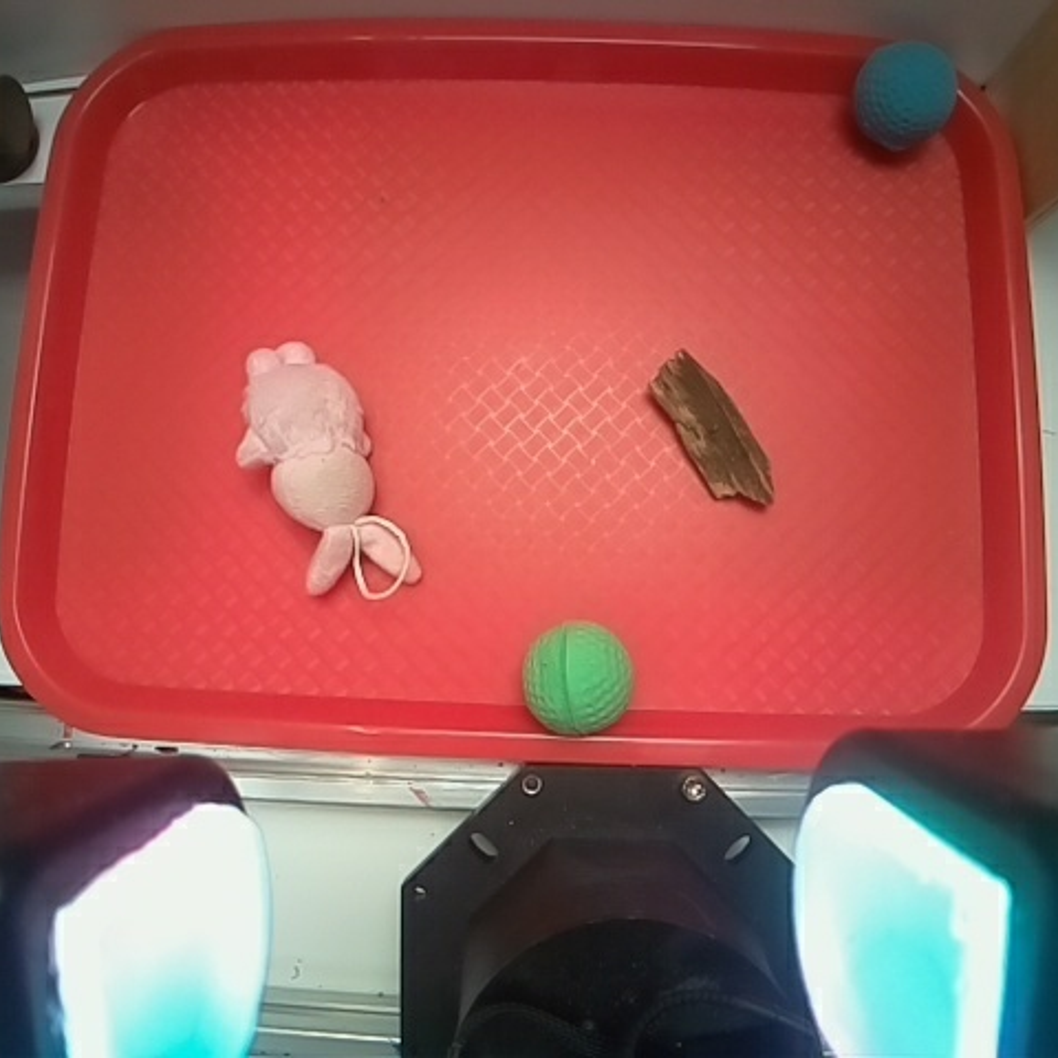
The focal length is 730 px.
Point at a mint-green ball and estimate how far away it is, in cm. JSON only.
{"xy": [578, 675], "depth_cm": 27.7}
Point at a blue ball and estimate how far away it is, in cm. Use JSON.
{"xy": [907, 93], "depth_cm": 29.8}
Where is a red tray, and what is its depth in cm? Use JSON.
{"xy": [497, 243], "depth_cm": 32.8}
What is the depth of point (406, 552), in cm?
30.7
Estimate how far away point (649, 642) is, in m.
0.312
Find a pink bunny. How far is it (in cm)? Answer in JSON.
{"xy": [311, 452], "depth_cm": 29.7}
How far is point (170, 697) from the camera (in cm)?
30.8
